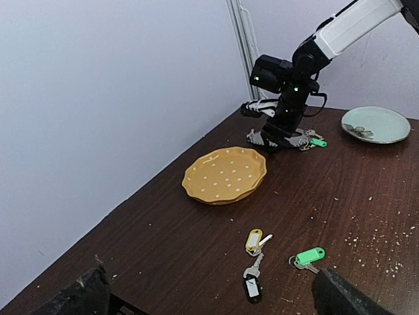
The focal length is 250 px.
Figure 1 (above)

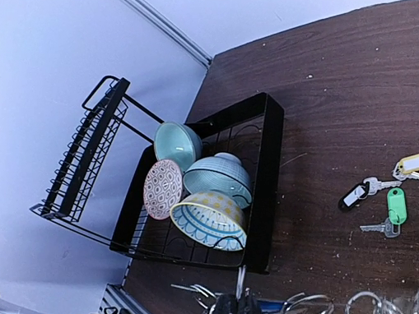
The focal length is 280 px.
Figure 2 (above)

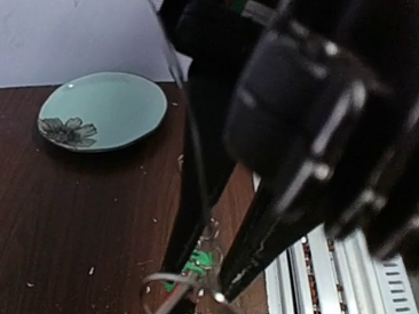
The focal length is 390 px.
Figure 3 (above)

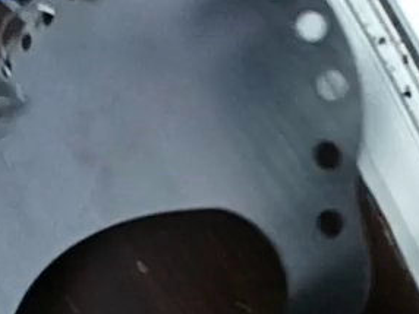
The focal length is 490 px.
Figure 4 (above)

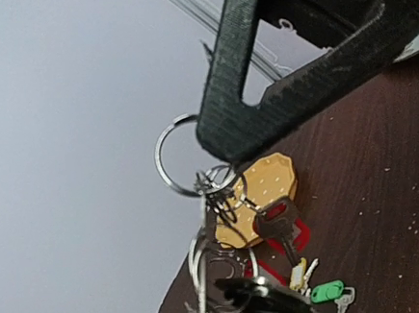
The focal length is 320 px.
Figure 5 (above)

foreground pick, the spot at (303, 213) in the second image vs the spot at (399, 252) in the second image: spot at (399, 252) in the second image
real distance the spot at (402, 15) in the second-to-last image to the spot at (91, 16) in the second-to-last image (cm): 6
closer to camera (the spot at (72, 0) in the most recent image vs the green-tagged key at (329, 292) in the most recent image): green-tagged key at (329, 292) in the most recent image
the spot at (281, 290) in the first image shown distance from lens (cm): 32
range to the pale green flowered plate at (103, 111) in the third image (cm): 57
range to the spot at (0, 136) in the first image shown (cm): 37
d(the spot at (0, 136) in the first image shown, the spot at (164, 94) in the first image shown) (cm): 43
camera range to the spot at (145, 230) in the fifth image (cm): 67
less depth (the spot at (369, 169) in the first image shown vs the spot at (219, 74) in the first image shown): spot at (369, 169) in the first image shown
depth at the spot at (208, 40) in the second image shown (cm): 77
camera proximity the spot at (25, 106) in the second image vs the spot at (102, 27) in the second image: spot at (25, 106) in the second image
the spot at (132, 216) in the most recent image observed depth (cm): 67
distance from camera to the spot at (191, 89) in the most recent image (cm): 81
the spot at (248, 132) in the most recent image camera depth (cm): 8
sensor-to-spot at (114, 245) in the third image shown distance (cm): 40
